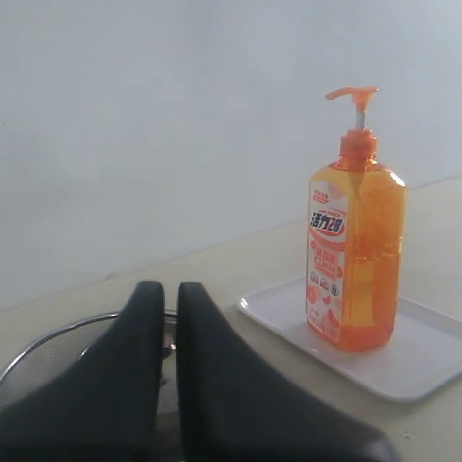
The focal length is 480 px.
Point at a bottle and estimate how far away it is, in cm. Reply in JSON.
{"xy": [356, 256], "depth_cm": 47.6}
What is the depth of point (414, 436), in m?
0.400
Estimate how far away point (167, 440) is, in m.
0.355
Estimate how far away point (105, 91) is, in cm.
65.8
